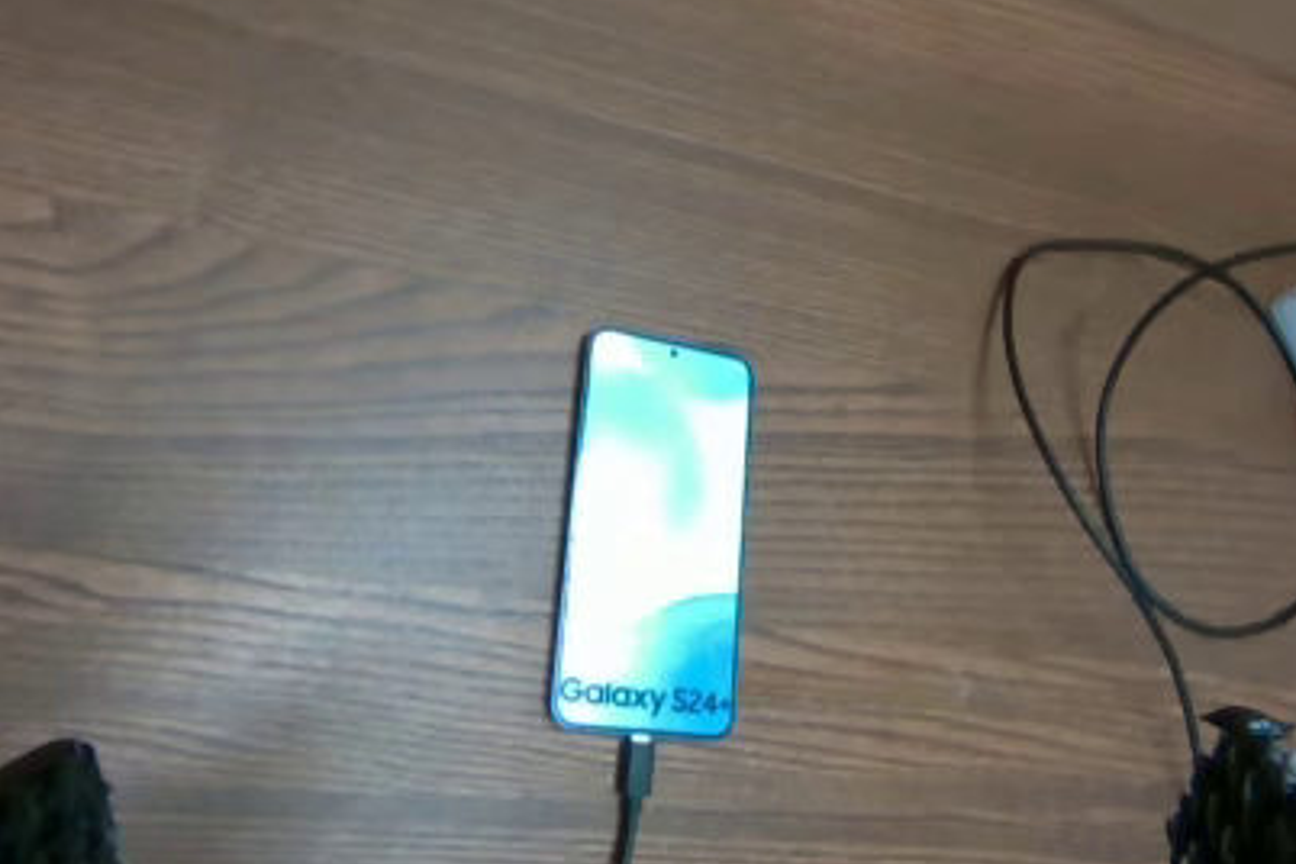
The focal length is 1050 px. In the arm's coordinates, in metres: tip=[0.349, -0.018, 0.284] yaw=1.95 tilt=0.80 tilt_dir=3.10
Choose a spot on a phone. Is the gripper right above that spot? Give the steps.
Phone: pixel (662, 440)
Going straight down, the gripper lands at: (278, 724)
Error right in the image ~ 0.140 m
Error up in the image ~ 0.113 m
Image right, in the arm's axes = (cos(yaw), sin(yaw)) = (cos(1.95), sin(1.95)) = (-0.370, 0.929)
Image up, in the arm's axes = (-sin(yaw), cos(yaw)) = (-0.929, -0.370)
Move = error right * image right + error up * image up = 0.140 * (-0.370, 0.929) + 0.113 * (-0.929, -0.370) = (-0.157, 0.088) m
New position = tip + move = (0.349, -0.018) + (-0.157, 0.088) = (0.192, 0.070) m
Distance to move = sqrt((-0.157)**2 + 0.088**2) = 0.180 m
Lined up (within 0.02 m)? 0.180 >= 0.02, so no
